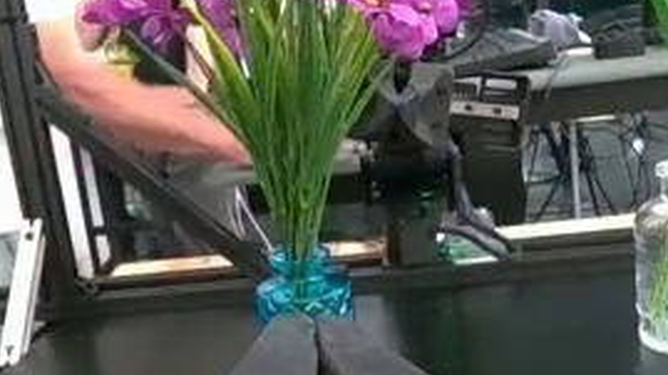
the depth at the spot at pixel (363, 242)?
A. 1.542 m B. 0.892 m C. 0.516 m
-> B
the depth at the spot at pixel (473, 296)?
A. 0.725 m B. 1.264 m
-> A
the depth at the spot at pixel (468, 127)?
A. 0.302 m B. 0.643 m
-> B
the depth at the spot at pixel (584, 78)?
A. 0.503 m B. 2.233 m C. 1.060 m
-> C
the depth at the spot at pixel (659, 358)?
A. 0.568 m B. 0.895 m C. 0.361 m
-> A
the depth at the spot at pixel (443, 353)?
A. 0.280 m B. 0.613 m
-> B
